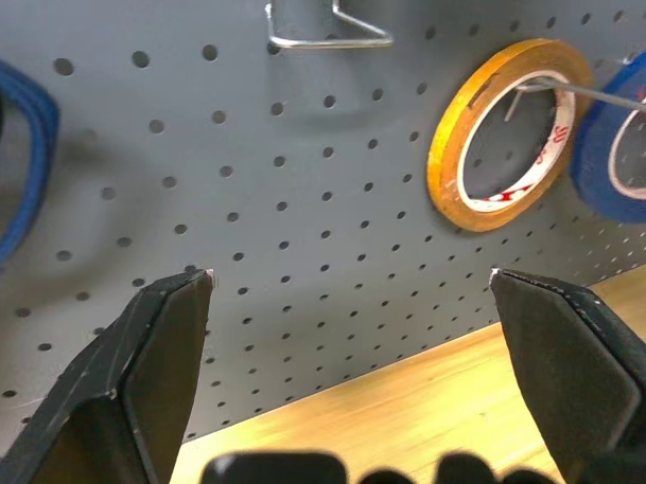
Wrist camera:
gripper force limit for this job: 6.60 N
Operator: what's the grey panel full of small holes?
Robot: a pegboard
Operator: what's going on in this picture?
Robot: a gripper's dark jaws are open in front of a grey pegboard with things hanging on it, above a light wooden surface.
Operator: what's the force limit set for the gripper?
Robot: 6.60 N
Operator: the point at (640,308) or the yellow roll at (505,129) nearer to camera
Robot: the yellow roll at (505,129)
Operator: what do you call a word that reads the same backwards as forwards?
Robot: a palindrome
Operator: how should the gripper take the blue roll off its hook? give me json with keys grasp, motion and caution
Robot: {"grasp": "pinch the rim of the roll gently", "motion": "slide it outward along the hook, away from the board", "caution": "don't bump the other roll or bend the hook"}
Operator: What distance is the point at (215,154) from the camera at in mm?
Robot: 176 mm
